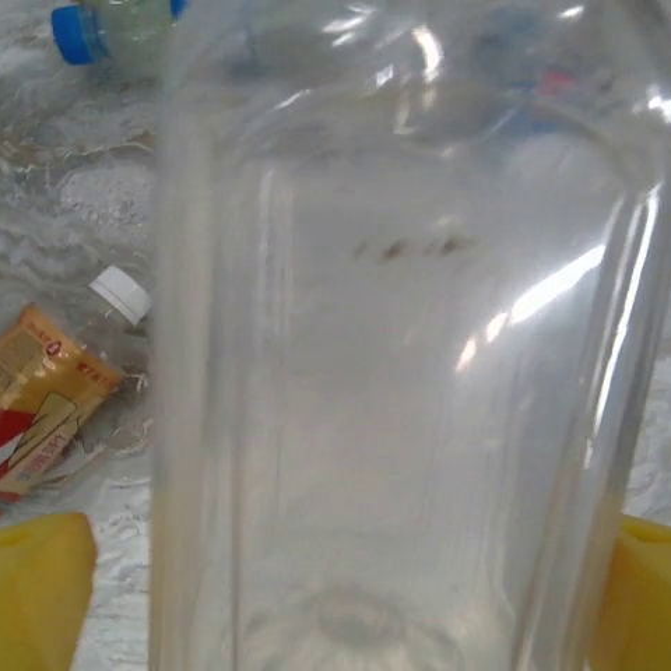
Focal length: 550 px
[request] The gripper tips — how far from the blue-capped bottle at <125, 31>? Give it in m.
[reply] approx. 0.320 meters
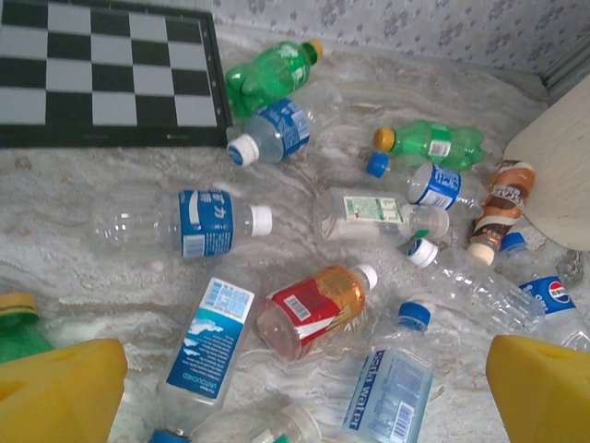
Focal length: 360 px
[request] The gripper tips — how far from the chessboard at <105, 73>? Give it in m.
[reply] approx. 0.399 meters
